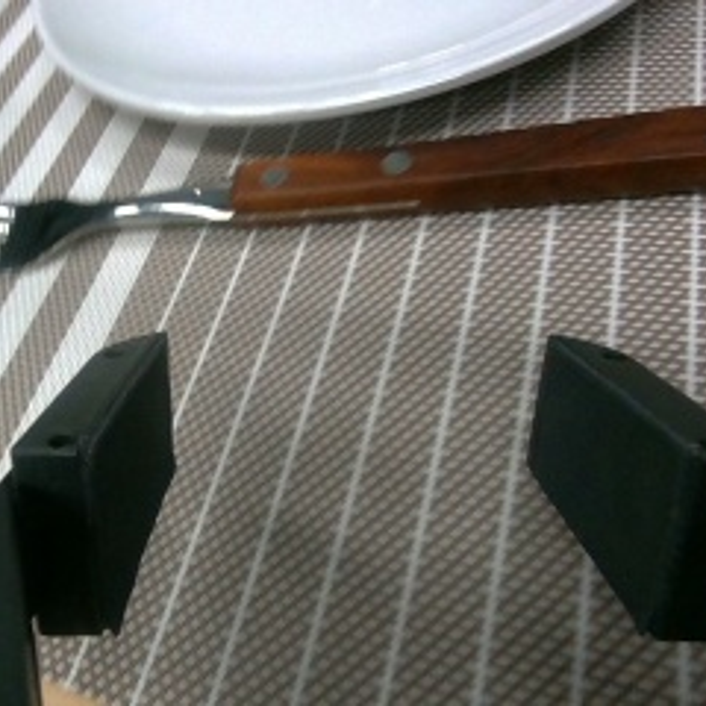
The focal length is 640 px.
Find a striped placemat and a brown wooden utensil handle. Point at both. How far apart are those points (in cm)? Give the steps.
Striped placemat: pixel (372, 575), depth ≈ 10.3 cm
Brown wooden utensil handle: pixel (642, 154), depth ≈ 11.9 cm
Gap across the image ≈ 9.0 cm
Depth gap = 11.9 - 10.3 = 1.6 cm
Distance = sqrt(gap across the image^2 + depth gap^2) = sqrt(9.0^2 + 1.6^2) = 9.1 cm
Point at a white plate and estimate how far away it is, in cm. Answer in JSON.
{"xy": [189, 60], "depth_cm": 17.8}
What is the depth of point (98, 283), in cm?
15.2
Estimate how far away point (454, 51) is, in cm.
14.0
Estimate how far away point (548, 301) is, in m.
0.119
